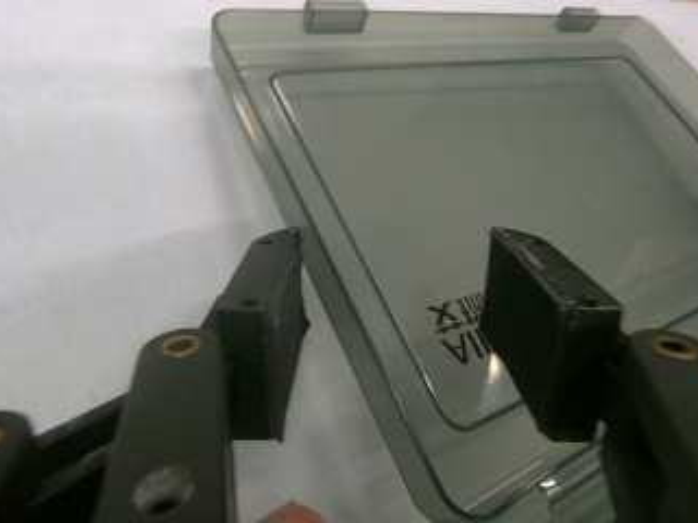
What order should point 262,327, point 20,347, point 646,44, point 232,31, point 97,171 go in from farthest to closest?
1. point 646,44
2. point 232,31
3. point 97,171
4. point 20,347
5. point 262,327

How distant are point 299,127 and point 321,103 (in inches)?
0.64

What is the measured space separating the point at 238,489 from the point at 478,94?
158 millimetres

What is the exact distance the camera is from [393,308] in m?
0.114

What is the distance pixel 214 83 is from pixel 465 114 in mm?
89

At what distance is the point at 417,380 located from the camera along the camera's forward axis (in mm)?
106

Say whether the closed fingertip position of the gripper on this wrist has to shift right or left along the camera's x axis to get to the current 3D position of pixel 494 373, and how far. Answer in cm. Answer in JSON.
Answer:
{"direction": "right", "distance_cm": 2.6}

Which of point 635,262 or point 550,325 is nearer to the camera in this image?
point 550,325

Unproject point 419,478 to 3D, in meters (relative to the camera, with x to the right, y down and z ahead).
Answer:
(0.014, 0.044, 0.095)

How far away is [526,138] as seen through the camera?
180mm

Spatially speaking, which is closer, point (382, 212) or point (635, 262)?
point (382, 212)

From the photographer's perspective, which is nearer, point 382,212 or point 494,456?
point 494,456

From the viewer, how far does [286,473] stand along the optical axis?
0.329 feet

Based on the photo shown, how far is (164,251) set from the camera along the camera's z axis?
0.367ft

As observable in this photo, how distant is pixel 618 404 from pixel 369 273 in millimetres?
61

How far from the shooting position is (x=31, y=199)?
106 mm

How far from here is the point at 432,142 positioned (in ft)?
0.526

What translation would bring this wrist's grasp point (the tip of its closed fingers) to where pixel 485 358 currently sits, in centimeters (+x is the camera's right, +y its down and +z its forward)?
(2.4, 1.7, 0.4)

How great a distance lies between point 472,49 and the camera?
0.196 metres

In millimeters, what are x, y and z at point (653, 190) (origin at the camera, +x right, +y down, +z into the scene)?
(127, -30, 196)

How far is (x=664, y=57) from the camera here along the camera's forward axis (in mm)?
269

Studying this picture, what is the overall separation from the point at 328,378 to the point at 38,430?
5.8 centimetres

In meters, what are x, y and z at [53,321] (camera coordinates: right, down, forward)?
(-0.061, 0.012, 0.097)

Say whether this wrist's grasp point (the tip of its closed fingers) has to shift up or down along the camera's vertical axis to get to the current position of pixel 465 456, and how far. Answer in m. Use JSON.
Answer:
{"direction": "down", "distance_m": 0.036}

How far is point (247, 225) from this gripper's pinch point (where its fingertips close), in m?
0.040

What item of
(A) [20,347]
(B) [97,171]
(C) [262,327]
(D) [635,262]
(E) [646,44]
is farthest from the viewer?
(E) [646,44]

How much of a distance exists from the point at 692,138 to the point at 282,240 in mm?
242
